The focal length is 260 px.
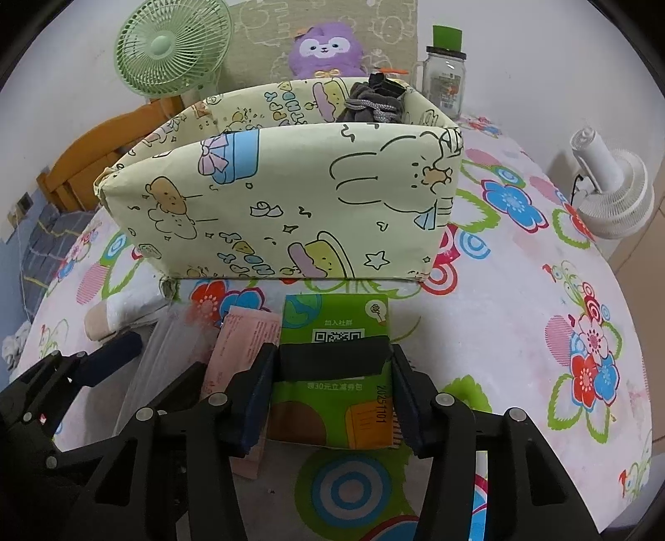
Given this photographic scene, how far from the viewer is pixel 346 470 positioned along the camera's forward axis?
0.319 feet

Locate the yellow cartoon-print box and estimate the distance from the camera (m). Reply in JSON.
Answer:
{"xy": [290, 208], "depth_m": 0.111}

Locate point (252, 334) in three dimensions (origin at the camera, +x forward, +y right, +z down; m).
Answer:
(0.133, -0.042, 0.027)

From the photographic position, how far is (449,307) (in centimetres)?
14.4

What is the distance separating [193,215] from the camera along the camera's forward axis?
11.2cm

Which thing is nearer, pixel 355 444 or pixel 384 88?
pixel 355 444

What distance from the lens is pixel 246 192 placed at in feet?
0.333

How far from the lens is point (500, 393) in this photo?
10.9cm

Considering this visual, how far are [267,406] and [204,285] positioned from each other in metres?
0.112

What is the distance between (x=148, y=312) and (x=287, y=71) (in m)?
0.551

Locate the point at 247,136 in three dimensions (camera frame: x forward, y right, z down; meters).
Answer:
(0.083, -0.032, -0.057)

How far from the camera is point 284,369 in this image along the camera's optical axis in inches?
4.11

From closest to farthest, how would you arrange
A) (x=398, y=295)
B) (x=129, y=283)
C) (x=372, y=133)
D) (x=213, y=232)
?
(x=372, y=133)
(x=213, y=232)
(x=398, y=295)
(x=129, y=283)

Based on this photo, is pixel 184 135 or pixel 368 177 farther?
pixel 184 135

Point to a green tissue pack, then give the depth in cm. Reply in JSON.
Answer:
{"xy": [335, 375], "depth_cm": 10.1}

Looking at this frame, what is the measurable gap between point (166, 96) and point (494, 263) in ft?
1.711

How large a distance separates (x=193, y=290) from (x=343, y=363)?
0.124 meters

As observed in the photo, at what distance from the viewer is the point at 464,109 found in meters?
0.416

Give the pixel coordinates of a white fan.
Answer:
[610,192]

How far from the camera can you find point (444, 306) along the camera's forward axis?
0.145 metres
